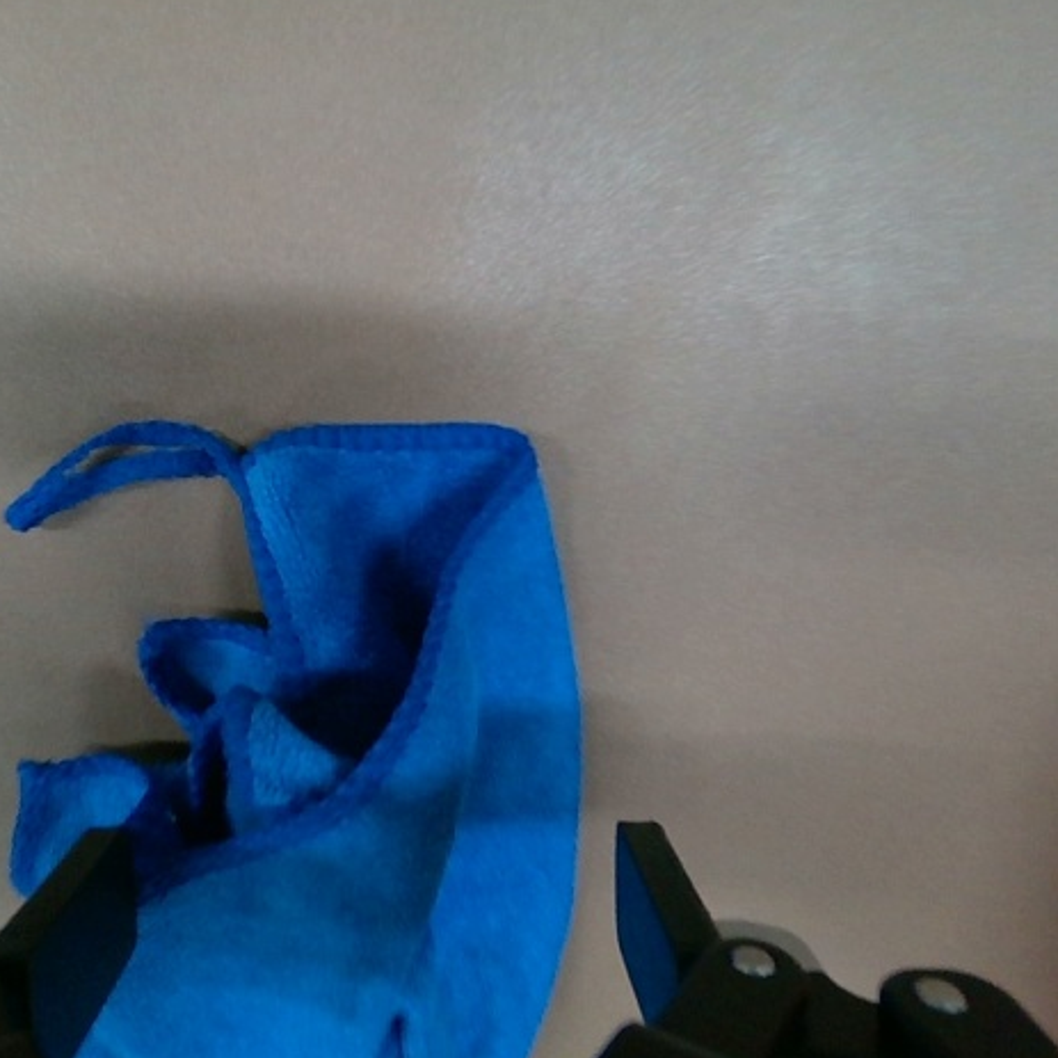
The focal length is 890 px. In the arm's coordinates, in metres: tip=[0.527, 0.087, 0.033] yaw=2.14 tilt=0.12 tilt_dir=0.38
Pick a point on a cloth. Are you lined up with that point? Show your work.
Cloth: pixel (353, 851)
Going straight down, the gripper lands at: (374, 846)
Gap right in the image ≈ -0.003 m
Gap up in the image ≈ 0.009 m
Image right, in the arm's axes = (cos(yaw), sin(yaw)) = (cos(2.14), sin(2.14)) = (-0.539, 0.842)
Image up, in the arm's axes = (-sin(yaw), cos(yaw)) = (-0.842, -0.539)
Move = gap right * image right + gap up * image up = -0.003 * (-0.539, 0.842) + 0.009 * (-0.842, -0.539) = (-0.006, -0.007) m
Goal = tip + move = (0.527, 0.087) + (-0.006, -0.007) = (0.521, 0.080) m
Length of the move = sqrt((-0.006)^2 + (-0.007)^2) = 0.009 m
Lined up (within 0.02 m)? 0.009 < 0.02, so yes
